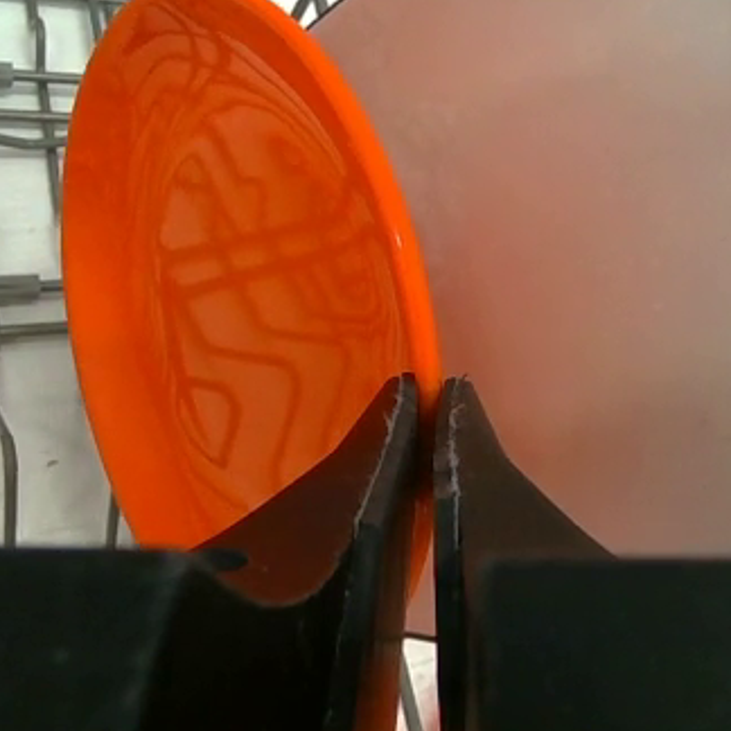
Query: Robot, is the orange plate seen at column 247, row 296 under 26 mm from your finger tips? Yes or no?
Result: No.
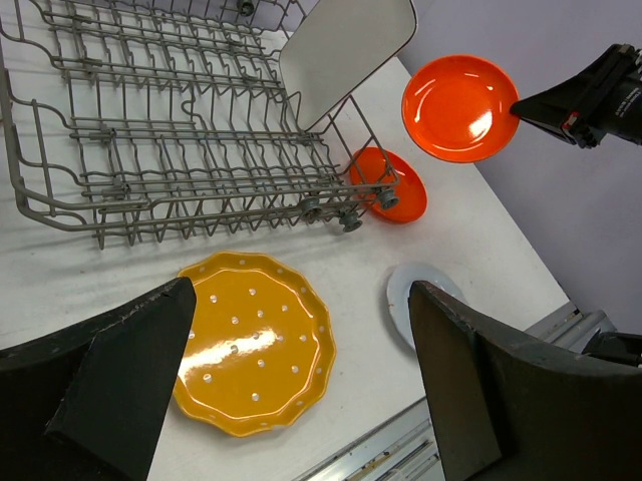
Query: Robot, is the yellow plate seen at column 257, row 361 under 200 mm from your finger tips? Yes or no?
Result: No.
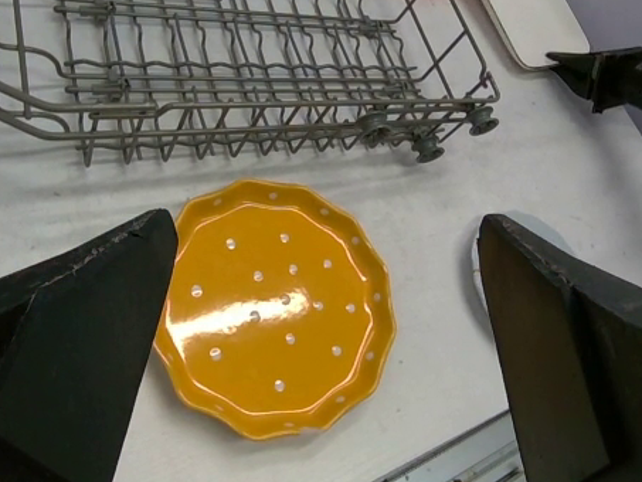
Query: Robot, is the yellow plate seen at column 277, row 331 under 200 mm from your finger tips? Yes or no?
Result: No.
